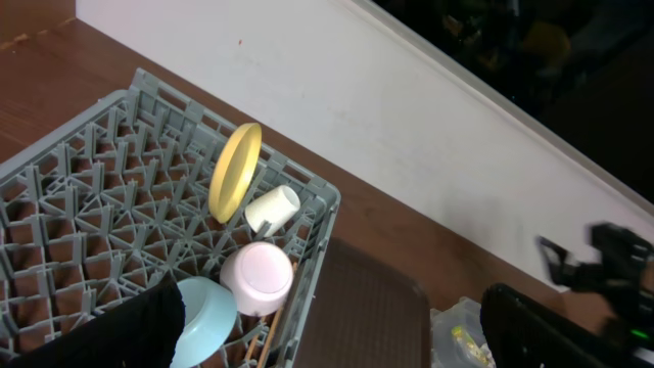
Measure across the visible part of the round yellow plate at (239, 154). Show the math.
True span ~ 16.8 cm
Edge pixels: (215, 217), (254, 122)
Span in pixels = sqrt((254 - 215)**2 + (217 - 122)**2) = 103 px
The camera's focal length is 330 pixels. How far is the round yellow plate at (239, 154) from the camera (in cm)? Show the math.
Distance = focal length * true span / span in pixels = 330 * 16.8 / 103 = 53.8 cm
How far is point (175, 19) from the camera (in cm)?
71.8
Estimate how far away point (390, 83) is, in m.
0.729
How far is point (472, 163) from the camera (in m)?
0.830
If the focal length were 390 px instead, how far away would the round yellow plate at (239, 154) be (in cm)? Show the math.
Distance = focal length * true span / span in pixels = 390 * 16.8 / 103 = 63.6 cm
